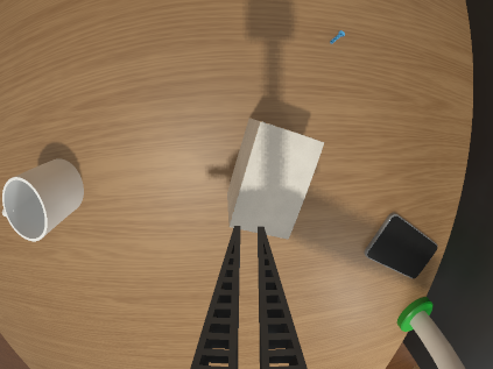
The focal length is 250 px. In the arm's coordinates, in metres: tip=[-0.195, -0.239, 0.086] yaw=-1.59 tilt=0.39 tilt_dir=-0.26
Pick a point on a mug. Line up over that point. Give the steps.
Mug: at (53, 193)
Spot straight below the gripper: (244, 207)
Gap right in the picture ≈ -0.194 m
Gap up in the picture ≈ 0.009 m
Picture right, in the arm's axes = (cos(yaw), sin(yaw)) = (cos(-1.59), sin(-1.59)) = (-0.019, -1.000)
Picture up, in the arm's axes = (-sin(yaw), cos(yaw)) = (1.000, -0.019)
Move = gap right × picture right + gap up × picture up = -0.194 × (-0.019, -1.000) + 0.009 × (1.000, -0.019) = (0.013, 0.194) m
Goal = tip + move = (-0.195, -0.239) + (0.013, 0.194) = (-0.182, -0.045) m
Length of the move = √(0.013² + 0.194²) = 0.194 m
Already lined up (within 0.02 m)? 0.194 ≥ 0.02, so no
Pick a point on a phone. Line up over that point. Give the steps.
Phone: at (401, 247)
Spot straight below the gripper: (244, 207)
Gap right in the picture ≈ 0.251 m
Gap up in the picture ≈ -0.110 m
Picture right, in the arm's axes = (cos(yaw), sin(yaw)) = (cos(-1.59), sin(-1.59)) = (-0.019, -1.000)
Picture up, in the arm's axes = (-sin(yaw), cos(yaw)) = (1.000, -0.019)
Move = gap right × picture right + gap up × picture up = 0.251 × (-0.019, -1.000) + (-0.110) × (1.000, -0.019) = (-0.115, -0.249) m
Goal = tip + move = (-0.195, -0.239) + (-0.115, -0.249) = (-0.310, -0.488) m
Length of the move = √((-0.115)² + (-0.249)²) = 0.274 m
Already lined up (within 0.02 m)? 0.274 ≥ 0.02, so no
